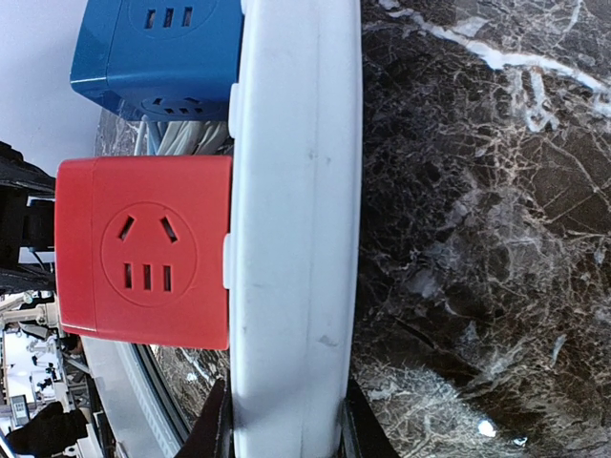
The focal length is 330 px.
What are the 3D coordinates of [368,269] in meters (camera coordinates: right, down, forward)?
(0.028, 0.016, 0.126)

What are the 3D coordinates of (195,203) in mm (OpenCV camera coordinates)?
(-28, -7, 88)

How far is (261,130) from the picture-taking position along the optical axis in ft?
0.235

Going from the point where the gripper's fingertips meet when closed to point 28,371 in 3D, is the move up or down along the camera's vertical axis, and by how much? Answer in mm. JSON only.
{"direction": "down", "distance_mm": 1128}

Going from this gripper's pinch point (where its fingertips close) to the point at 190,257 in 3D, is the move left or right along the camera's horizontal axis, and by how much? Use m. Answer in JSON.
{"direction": "left", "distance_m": 0.030}

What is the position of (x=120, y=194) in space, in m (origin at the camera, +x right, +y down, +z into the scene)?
(-0.052, -0.010, 0.086)

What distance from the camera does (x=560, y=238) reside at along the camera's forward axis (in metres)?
0.076

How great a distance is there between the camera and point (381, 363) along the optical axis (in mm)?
121

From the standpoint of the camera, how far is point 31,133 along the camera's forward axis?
0.516m

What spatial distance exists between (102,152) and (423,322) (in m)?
0.576

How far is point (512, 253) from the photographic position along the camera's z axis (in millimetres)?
87

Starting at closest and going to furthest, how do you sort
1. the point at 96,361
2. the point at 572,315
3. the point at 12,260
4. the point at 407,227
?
1. the point at 572,315
2. the point at 407,227
3. the point at 12,260
4. the point at 96,361

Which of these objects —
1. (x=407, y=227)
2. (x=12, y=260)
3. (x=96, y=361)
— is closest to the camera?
(x=407, y=227)

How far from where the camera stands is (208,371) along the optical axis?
22.1 centimetres

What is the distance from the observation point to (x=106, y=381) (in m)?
0.544

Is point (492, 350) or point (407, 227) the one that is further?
point (407, 227)

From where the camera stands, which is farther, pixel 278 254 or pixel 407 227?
pixel 407 227

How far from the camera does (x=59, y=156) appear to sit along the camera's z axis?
1.923 feet

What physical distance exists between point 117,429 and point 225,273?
2.332 feet

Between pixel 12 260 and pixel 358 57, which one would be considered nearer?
pixel 358 57

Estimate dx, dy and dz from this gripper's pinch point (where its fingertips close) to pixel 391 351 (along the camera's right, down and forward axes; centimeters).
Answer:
(3.7, -0.4, 2.4)

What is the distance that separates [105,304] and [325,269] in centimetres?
6.8

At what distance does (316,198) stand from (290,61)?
0.034m

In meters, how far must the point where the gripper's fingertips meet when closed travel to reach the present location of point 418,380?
0.048

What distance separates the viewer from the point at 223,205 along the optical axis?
0.089 metres

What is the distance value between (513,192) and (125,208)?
0.387ft

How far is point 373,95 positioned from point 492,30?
0.055 metres
